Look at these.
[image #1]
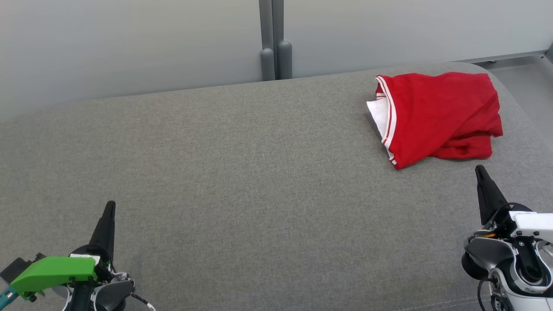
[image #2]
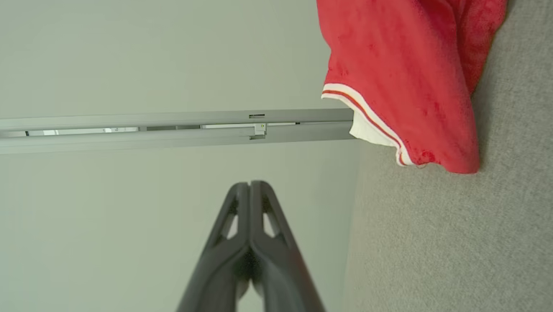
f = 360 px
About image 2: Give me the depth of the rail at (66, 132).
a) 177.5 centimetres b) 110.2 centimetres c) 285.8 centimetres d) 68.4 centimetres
d

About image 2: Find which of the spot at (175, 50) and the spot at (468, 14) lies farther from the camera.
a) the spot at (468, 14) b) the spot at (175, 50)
b

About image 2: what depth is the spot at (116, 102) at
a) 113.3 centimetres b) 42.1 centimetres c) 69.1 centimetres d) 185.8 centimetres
c

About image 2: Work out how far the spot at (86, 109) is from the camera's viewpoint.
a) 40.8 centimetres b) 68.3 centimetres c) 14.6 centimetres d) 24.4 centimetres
b

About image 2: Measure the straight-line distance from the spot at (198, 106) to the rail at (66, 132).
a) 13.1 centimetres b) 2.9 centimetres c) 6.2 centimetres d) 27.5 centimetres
d

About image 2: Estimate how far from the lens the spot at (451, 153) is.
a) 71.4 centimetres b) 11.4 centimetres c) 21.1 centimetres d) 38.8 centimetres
c

